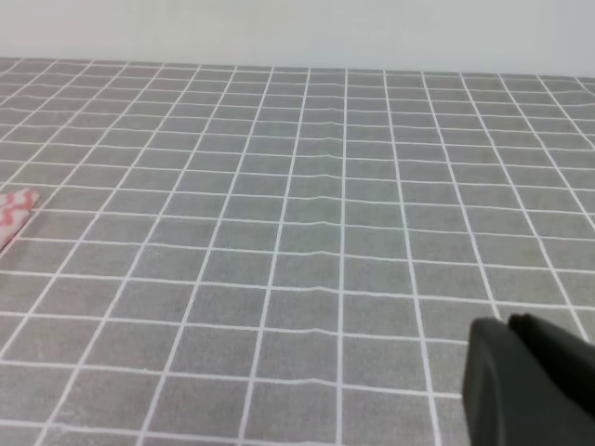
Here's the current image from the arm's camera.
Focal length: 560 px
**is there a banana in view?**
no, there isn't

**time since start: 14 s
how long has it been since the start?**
it's been 14 seconds since the start.

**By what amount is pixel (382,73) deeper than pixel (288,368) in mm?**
Roughly 393 mm.

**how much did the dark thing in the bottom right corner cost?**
can't tell from the photo

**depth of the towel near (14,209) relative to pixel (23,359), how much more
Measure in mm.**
The towel near (14,209) sits 122 mm further back.

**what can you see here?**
a grey tiled surface, a bit of pink and white cloth, and a dark gripper

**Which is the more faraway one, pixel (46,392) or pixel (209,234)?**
Pixel (209,234).

